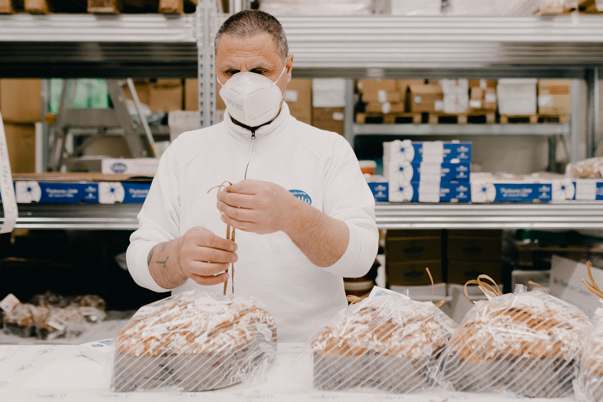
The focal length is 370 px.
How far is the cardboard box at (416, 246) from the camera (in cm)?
218.2
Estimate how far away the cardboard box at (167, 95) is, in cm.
261.1
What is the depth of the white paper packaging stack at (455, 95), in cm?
265.2
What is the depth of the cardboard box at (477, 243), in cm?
219.3
